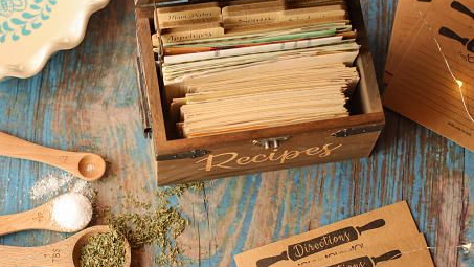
What's the real length of the stack of recipe card at pixel (257, 60), longest dimension in inches?
Answer: 5.8 in
distance camera the wooden measuring spoon at pixel (27, 150)
Answer in inches.
Answer: 27.5 in
